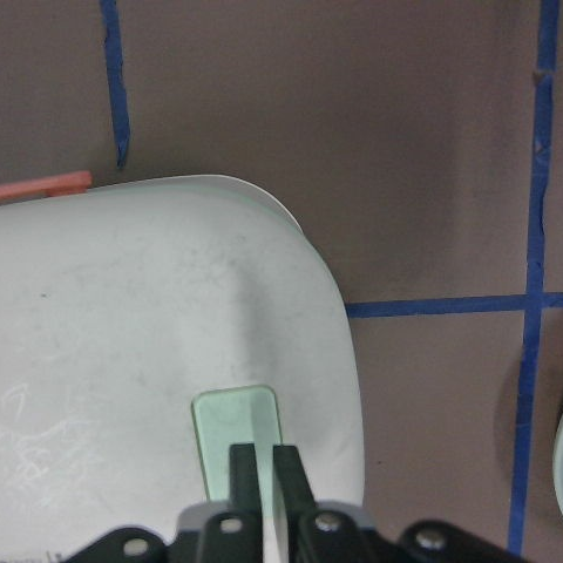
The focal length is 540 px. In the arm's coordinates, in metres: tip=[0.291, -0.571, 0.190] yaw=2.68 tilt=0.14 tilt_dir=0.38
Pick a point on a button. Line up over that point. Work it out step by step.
Button: at (237, 422)
Going straight down, the gripper lands at: (268, 314)
Offset right in the image ≈ -0.008 m
Offset up in the image ≈ 0.015 m (as if seen from straight overhead; perspective puts the point's pixel below the landing spot)
Image right, in the arm's axes = (cos(yaw), sin(yaw)) = (cos(2.68), sin(2.68)) = (-0.895, 0.445)
Image up, in the arm's axes = (-sin(yaw), cos(yaw)) = (-0.445, -0.895)
Move = offset right · image right + offset up · image up = -0.008 · (-0.895, 0.445) + 0.015 · (-0.445, -0.895) = (0.000, -0.017) m
New position = tip + move = (0.291, -0.571) + (0.000, -0.017) = (0.291, -0.588) m
Length of the move = √(0.000² + (-0.017)²) = 0.017 m
Already lined up (within 0.02 m)? 0.017 < 0.02, so yes
